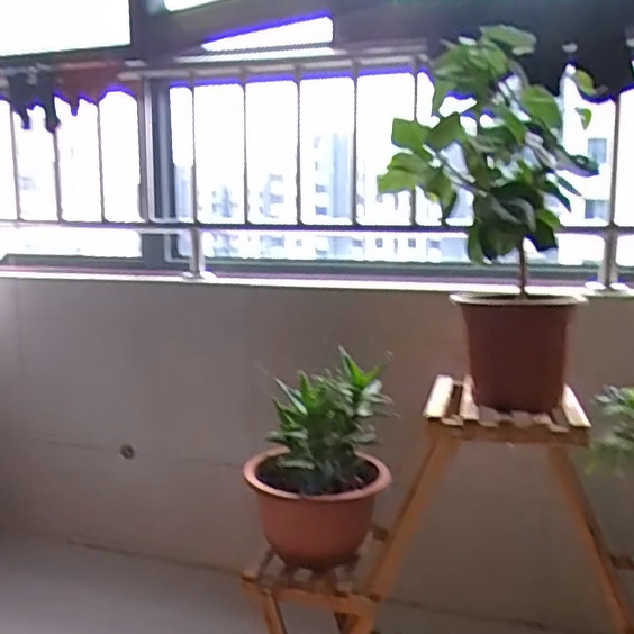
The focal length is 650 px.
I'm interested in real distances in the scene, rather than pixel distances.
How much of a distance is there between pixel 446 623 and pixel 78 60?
5.278ft

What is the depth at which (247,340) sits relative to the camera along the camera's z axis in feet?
4.665

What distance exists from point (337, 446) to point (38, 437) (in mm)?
940

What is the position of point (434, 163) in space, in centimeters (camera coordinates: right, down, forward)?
(18.6, -24.3, 103.5)

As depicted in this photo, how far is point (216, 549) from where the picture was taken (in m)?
1.469

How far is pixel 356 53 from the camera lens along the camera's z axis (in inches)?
57.01

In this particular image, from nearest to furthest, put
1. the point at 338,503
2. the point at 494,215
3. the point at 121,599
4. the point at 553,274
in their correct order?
the point at 494,215 < the point at 338,503 < the point at 553,274 < the point at 121,599

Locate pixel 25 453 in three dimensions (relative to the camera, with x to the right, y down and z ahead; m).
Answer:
(-0.728, 0.341, 1.633)

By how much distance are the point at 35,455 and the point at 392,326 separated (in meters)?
0.962

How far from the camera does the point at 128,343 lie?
5.047 ft

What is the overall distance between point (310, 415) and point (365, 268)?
489 millimetres

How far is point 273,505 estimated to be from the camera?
976 mm

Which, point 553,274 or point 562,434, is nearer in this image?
point 562,434

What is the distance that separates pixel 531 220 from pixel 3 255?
1450 millimetres

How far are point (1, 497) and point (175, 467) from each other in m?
0.487

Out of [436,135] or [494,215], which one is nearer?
[494,215]

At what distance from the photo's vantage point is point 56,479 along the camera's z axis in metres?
1.602

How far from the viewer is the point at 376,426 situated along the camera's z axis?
1.094m

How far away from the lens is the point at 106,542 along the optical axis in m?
1.565

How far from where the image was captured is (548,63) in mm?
1236

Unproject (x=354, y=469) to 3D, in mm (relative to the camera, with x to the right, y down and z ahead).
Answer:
(62, 253, 1085)

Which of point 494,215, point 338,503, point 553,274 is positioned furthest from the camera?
point 553,274

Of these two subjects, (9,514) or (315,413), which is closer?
(315,413)
